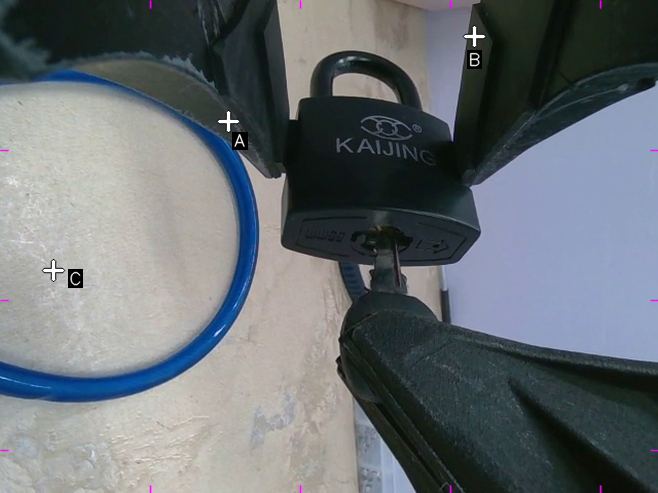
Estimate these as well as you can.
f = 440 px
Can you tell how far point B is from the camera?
11.4 cm

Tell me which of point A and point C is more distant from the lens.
point C

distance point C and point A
16.9 cm

